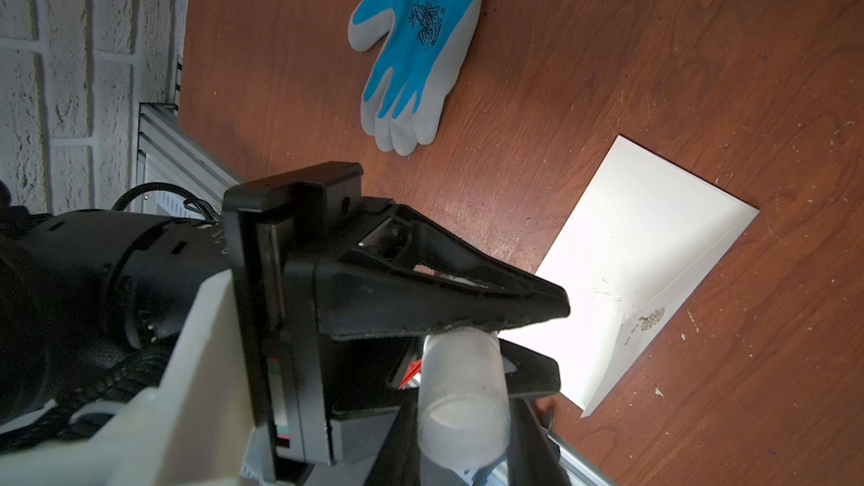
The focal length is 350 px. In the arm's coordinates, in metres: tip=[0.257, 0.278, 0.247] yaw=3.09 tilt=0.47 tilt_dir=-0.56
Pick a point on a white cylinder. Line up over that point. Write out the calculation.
White cylinder: at (464, 417)
Going straight down, the gripper lands at: (459, 420)
Offset right in the image ≈ 0.006 m
Offset up in the image ≈ 0.009 m
Image right, in the arm's axes = (cos(yaw), sin(yaw)) = (cos(3.09), sin(3.09)) = (-0.999, 0.052)
Image up, in the arm's axes = (-sin(yaw), cos(yaw)) = (-0.052, -0.999)
Move = offset right × image right + offset up × image up = 0.006 × (-0.999, 0.052) + 0.009 × (-0.052, -0.999) = (-0.006, -0.009) m
Goal = tip + move = (0.257, 0.278) + (-0.006, -0.009) = (0.251, 0.269) m
Distance to move = √((-0.006)² + (-0.009)²) = 0.011 m
Lined up before the move (within 0.02 m)? 0.011 < 0.02, so yes
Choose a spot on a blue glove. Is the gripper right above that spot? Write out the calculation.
Blue glove: at (423, 4)
Going straight down, the gripper lands at: (459, 420)
Offset right in the image ≈ -0.134 m
Offset up in the image ≈ 0.171 m
Image right, in the arm's axes = (cos(yaw), sin(yaw)) = (cos(3.09), sin(3.09)) = (-0.999, 0.052)
Image up, in the arm's axes = (-sin(yaw), cos(yaw)) = (-0.052, -0.999)
Move = offset right × image right + offset up × image up = -0.134 × (-0.999, 0.052) + 0.171 × (-0.052, -0.999) = (0.125, -0.178) m
Goal = tip + move = (0.257, 0.278) + (0.125, -0.178) = (0.382, 0.100) m
Distance to move = √(0.125² + (-0.178)²) = 0.218 m
Lined up (within 0.02 m)? 0.218 ≥ 0.02, so no
